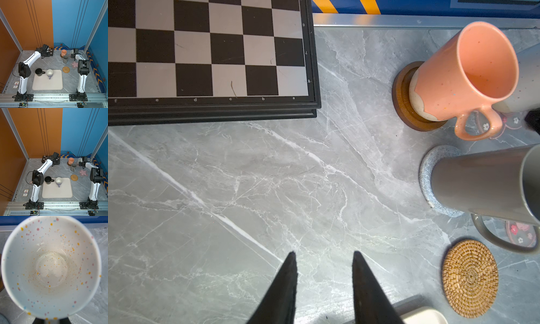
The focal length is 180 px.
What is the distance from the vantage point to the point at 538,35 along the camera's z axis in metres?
0.382

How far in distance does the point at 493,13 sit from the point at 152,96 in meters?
0.611

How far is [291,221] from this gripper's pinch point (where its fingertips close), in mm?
157

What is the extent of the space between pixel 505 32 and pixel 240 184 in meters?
0.564

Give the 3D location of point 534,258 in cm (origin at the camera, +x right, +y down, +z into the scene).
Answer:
(37.6, 16.0, 32.5)

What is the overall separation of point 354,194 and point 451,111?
0.545ft

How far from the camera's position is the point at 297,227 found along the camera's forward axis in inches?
9.65

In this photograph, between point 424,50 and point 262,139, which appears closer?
point 262,139

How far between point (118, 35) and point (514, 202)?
0.438m

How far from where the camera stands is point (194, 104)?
0.650 feet

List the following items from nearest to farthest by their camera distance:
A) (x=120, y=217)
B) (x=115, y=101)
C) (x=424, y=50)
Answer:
(x=115, y=101) < (x=120, y=217) < (x=424, y=50)

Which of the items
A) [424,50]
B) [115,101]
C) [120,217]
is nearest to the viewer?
[115,101]

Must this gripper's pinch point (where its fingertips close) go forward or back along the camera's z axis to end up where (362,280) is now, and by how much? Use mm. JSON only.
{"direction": "back", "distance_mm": 21}

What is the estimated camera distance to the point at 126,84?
187 mm

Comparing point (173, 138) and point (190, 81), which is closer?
point (190, 81)

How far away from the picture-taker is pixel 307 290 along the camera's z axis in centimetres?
24.1

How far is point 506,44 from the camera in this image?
214 millimetres

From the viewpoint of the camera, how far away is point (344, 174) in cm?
26.5

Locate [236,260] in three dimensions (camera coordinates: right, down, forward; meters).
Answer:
(-0.108, 0.113, 0.227)

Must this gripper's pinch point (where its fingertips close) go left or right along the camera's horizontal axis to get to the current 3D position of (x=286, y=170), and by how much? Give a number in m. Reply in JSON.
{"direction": "left", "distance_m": 0.051}

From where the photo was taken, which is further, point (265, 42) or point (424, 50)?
point (424, 50)

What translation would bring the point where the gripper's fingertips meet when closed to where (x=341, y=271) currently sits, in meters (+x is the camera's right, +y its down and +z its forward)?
(0.025, 0.092, 0.157)

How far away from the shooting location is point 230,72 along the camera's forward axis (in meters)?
0.209

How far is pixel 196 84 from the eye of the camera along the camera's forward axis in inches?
7.89

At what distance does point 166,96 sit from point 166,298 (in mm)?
212

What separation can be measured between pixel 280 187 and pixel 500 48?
319 millimetres

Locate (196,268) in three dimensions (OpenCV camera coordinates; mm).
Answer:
(-151, 117, 218)
